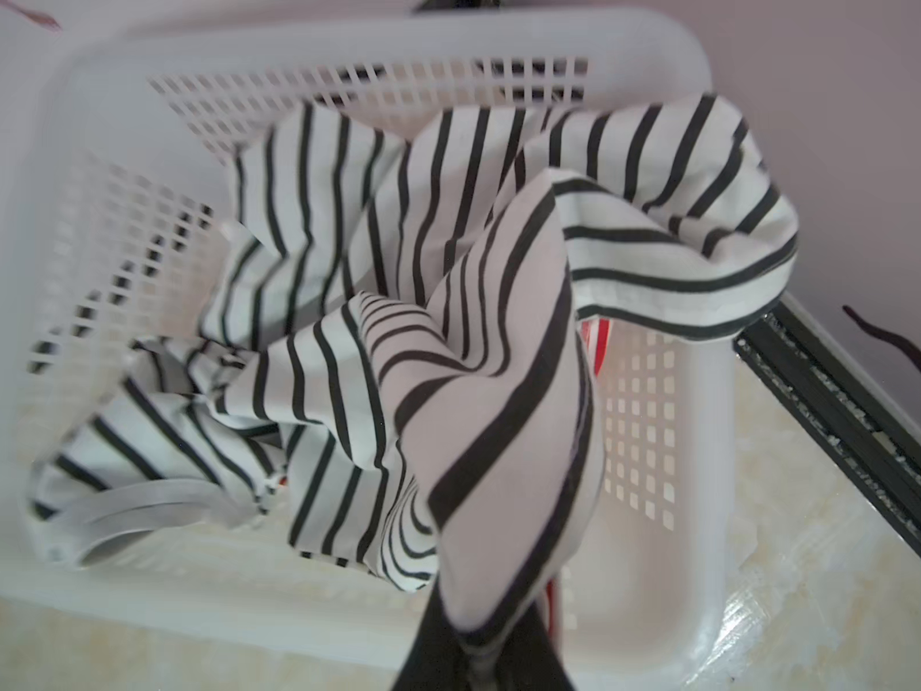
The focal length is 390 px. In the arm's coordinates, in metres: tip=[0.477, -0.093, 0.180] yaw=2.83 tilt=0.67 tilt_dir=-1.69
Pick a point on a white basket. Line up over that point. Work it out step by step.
White basket: pixel (121, 176)
Spot straight below the gripper: (516, 461)
Gap right in the image ≈ -0.237 m
Gap up in the image ≈ 0.166 m
Image right, in the arm's axes = (cos(yaw), sin(yaw)) = (cos(2.83), sin(2.83)) = (-0.952, 0.307)
Image up, in the arm's axes = (-sin(yaw), cos(yaw)) = (-0.307, -0.952)
Move = gap right * image right + gap up * image up = -0.237 * (-0.952, 0.307) + 0.166 * (-0.307, -0.952) = (0.175, -0.231) m
Goal = tip + move = (0.477, -0.093) + (0.175, -0.231) = (0.652, -0.324) m
Distance to move = sqrt(0.175^2 + (-0.231)^2) = 0.290 m
Already lined up (within 0.02 m)? 0.290 >= 0.02, so no
